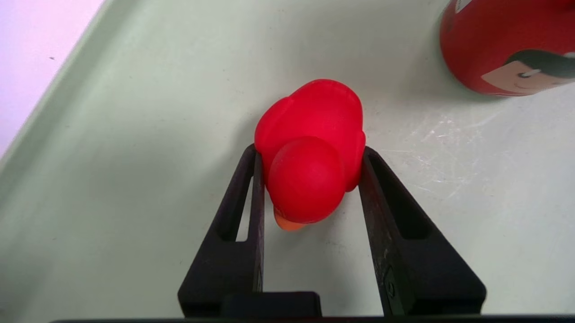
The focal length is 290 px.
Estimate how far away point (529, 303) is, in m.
0.135
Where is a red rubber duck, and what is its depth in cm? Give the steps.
Position in the image: (310, 136)
Edge pixels: (263, 165), (365, 139)
Apparent size = √((365 − 263)² + (165 − 139)²) = 105 px
True size ≈ 4.5 cm
Depth = focal length × true size ÷ apparent size = 290 × 4.5 ÷ 105 = 12.4 cm
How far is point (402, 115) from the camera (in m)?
0.134
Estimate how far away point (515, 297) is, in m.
0.135
